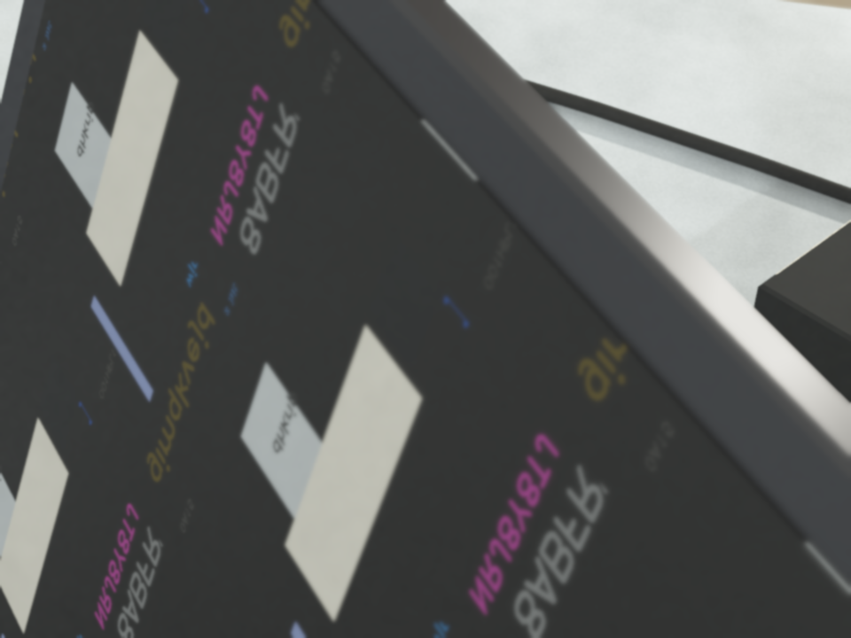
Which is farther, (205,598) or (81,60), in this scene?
(81,60)

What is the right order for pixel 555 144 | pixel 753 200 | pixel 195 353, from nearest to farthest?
pixel 555 144, pixel 195 353, pixel 753 200

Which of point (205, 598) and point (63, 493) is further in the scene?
point (63, 493)

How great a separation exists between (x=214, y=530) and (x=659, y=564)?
0.304ft

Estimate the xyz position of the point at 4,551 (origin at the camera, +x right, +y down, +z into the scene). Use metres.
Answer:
(-0.073, 0.040, 0.325)

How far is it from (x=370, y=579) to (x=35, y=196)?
0.364 feet

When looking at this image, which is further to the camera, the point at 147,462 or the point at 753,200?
the point at 753,200

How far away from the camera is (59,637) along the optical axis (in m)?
0.306

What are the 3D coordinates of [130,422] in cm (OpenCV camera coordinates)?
(-4.4, 1.5, 28.1)

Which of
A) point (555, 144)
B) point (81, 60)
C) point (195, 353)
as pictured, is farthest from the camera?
point (81, 60)

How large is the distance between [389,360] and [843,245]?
22.8 centimetres

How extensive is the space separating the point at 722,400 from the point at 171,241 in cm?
11.3

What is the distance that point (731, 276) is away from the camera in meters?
0.526

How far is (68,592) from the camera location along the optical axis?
0.303 metres

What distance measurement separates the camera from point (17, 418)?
31.8 cm

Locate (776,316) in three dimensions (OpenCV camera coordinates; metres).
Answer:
(0.078, 0.000, 0.416)

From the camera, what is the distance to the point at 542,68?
1.976 feet

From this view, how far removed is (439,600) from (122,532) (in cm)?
8.4

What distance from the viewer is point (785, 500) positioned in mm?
170

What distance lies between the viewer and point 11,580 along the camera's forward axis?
32.2cm

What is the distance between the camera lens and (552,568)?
0.198m

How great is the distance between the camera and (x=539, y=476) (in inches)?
7.85

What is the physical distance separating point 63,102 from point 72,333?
37mm
